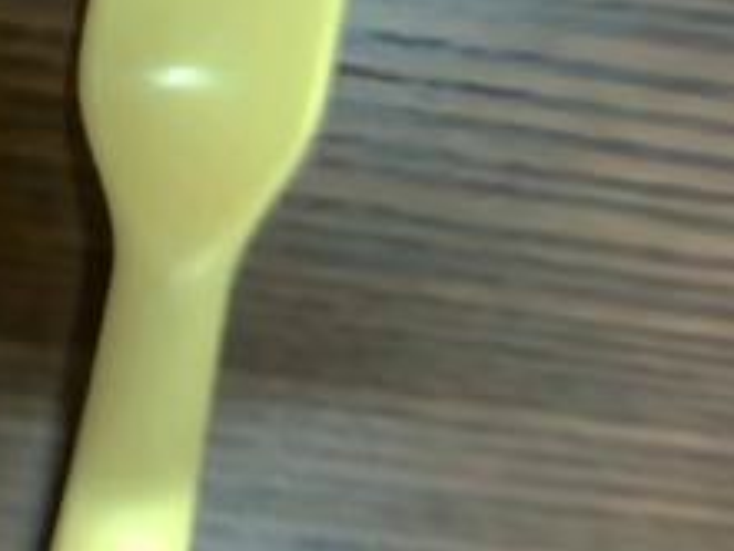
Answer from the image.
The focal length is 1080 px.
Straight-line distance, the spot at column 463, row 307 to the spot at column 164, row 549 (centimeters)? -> 4.3
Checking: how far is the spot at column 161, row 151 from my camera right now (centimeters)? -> 10.9
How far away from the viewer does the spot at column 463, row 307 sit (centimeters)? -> 12.6
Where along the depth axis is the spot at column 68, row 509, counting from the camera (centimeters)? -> 11.6
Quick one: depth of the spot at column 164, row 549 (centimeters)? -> 11.8
